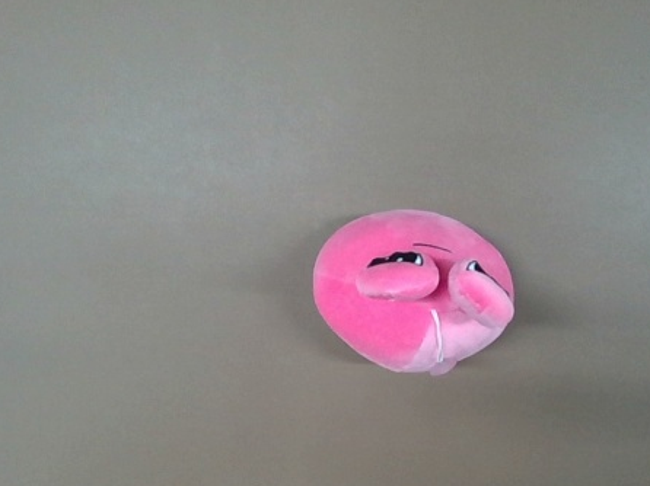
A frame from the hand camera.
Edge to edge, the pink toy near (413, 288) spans 6.5 inches.
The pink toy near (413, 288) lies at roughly 16.8 inches from the camera.
